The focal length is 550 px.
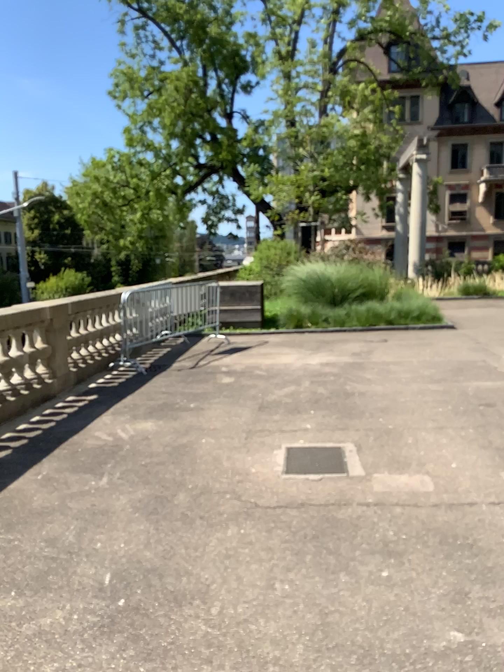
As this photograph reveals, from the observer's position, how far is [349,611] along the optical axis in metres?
2.29

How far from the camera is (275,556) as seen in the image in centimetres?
274

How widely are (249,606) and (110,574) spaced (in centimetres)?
74

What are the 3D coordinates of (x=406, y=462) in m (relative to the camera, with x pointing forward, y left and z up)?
(3.76, -1.07, -0.91)

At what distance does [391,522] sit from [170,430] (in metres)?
2.34

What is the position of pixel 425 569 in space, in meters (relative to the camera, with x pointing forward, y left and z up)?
(2.55, -0.81, -1.12)

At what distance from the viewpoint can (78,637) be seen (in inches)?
87.6

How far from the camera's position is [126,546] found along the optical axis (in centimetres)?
292

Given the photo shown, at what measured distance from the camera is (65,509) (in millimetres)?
3402

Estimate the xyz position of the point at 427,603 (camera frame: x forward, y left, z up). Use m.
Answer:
(2.31, -0.74, -1.15)

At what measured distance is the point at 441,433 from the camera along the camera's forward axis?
4.23 m

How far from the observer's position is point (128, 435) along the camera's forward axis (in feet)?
15.6

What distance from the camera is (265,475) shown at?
12.3 ft

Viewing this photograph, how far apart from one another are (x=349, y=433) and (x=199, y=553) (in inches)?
77.0

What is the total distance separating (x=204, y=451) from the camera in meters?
4.25

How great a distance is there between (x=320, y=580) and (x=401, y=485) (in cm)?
111
